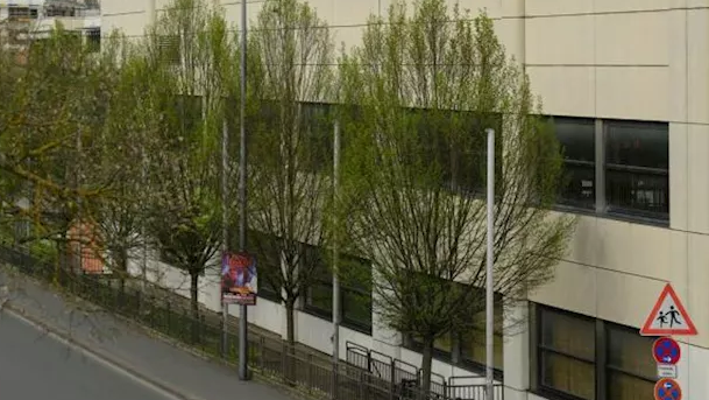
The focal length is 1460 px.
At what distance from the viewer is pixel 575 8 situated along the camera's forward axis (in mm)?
26055

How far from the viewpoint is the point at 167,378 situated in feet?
110

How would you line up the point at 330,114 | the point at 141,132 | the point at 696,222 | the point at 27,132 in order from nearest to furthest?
the point at 27,132
the point at 141,132
the point at 696,222
the point at 330,114

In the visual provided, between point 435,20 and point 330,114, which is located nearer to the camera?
point 435,20

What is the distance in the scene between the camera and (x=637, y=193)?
81.6ft

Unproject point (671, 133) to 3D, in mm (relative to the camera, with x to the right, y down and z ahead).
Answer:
(5168, -1077, 23523)

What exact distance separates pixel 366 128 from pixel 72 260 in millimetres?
16045

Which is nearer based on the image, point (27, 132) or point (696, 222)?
point (27, 132)

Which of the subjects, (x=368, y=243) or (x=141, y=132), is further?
(x=368, y=243)

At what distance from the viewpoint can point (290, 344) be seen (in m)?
33.6

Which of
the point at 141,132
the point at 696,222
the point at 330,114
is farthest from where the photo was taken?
the point at 330,114

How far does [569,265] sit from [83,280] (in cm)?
1553

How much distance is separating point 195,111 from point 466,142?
15.1 metres

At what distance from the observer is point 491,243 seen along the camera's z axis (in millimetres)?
25100

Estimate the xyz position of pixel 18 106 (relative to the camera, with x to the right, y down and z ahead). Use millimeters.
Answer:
(-2345, -656, 10394)

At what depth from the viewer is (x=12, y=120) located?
386 inches

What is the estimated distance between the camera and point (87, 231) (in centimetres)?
971

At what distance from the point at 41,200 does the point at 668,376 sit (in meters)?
11.9

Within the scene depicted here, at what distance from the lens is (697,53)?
22.7 metres

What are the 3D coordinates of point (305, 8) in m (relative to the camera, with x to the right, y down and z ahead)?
(-1.17, -4.57, 34.98)

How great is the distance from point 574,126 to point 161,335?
1615 centimetres

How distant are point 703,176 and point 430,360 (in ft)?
22.1

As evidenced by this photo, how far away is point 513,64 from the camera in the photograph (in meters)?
27.1
